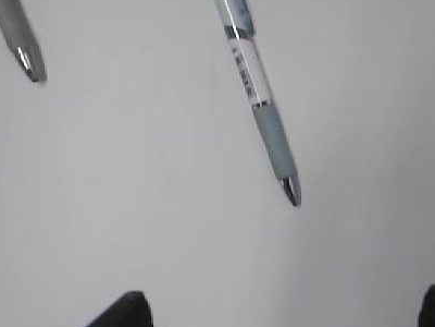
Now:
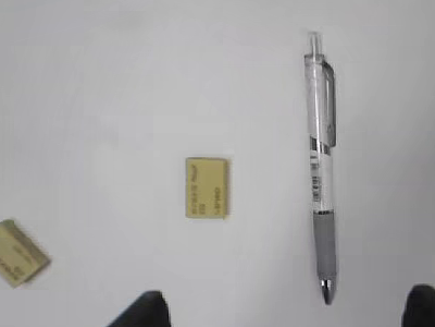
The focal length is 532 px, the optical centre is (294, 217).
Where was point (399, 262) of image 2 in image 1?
[103, 9]
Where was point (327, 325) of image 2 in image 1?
[51, 112]
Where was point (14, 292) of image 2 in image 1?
out of view
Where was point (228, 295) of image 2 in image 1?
out of view
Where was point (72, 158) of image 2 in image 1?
out of view
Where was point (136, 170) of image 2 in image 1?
out of view
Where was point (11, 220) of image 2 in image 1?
out of view
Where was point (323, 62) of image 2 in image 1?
out of view
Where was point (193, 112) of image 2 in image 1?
out of view
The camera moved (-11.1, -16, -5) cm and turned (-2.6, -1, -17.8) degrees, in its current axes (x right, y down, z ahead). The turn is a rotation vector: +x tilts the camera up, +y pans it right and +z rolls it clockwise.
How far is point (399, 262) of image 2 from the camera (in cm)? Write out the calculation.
Same point in image 1: (103, 9)
Lens distortion: small
With the camera's turn undone = (103, 9) rotated by (2.6, 1, 17.8) degrees = (187, -66)
Shift in y = -66 - 262 = -328 px
Pixels from centre = -66 - 217 = -283 px
Depth = (focal length * move down - pixels from centre * move ahead) / shift = (532 * (-16) - (-283) * (-5)) / (-328) = (-8512 - 1415) / (-328) = -9927 / (-328) = 30.3 cm
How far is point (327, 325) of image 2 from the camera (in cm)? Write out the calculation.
Same point in image 1: (51, 112)
Lens distortion: small
With the camera's turn undone = (51, 112) rotated by (2.6, 1, 17.8) degrees = (106, 19)
Shift in y = 19 - 325 = -306 px
Pixels from centre = 19 - 217 = -198 px
Depth = (focal length * move down - pixels from centre * move ahead) / shift = (532 * (-16) - (-198) * (-5)) / (-306) = (-8512 - 990) / (-306) = -9502 / (-306) = 31.1 cm
